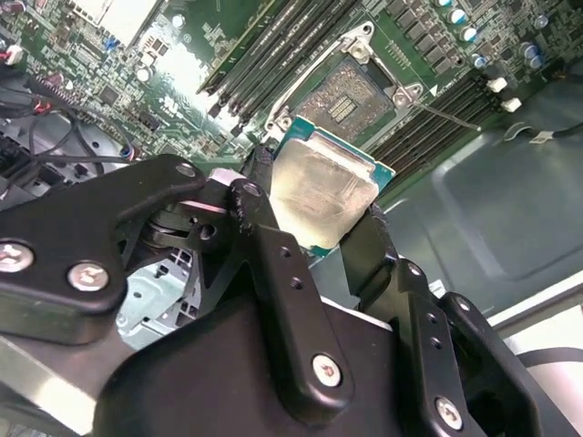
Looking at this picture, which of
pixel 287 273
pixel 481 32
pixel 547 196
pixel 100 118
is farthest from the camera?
pixel 100 118

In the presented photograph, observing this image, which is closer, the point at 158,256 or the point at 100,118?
the point at 158,256

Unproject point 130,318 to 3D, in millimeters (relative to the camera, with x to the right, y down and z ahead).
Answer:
(-126, 80, 285)

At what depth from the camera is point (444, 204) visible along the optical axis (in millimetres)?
264

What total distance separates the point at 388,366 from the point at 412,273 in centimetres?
4.3

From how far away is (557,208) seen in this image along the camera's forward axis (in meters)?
0.197

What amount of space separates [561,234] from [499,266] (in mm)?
34

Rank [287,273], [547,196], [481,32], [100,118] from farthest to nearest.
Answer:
[100,118], [481,32], [547,196], [287,273]

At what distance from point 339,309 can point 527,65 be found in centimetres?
25.2

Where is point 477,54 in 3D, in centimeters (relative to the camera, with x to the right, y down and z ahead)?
(12.8, -11.1, 24.3)

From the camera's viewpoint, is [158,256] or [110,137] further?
[110,137]

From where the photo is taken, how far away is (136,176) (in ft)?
0.298

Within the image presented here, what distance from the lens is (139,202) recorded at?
83 mm

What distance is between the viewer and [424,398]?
0.067m

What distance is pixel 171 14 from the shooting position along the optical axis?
0.234 meters

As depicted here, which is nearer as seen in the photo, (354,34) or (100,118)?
(354,34)

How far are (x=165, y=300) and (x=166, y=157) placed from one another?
195 millimetres

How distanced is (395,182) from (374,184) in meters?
0.169

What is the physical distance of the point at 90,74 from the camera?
257 millimetres

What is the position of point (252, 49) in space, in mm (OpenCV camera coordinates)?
(-25, -113, 243)

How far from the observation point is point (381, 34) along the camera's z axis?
0.237 metres

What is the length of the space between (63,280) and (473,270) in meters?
0.212

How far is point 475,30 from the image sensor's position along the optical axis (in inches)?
8.97
